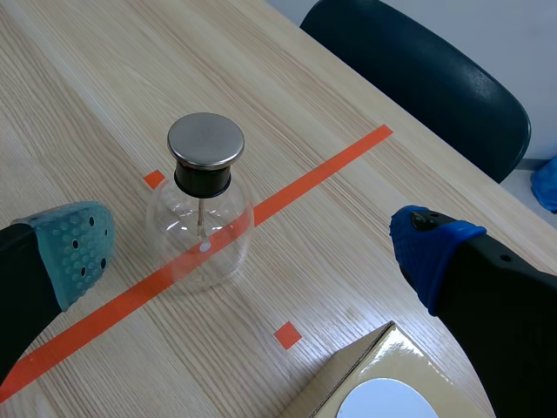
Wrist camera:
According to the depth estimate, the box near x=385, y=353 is 21.8 centimetres from the camera.
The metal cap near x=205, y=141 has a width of 4.8 centimetres.
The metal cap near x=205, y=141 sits 22.0 centimetres from the camera.
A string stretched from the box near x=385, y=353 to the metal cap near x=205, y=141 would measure 17.9 centimetres.
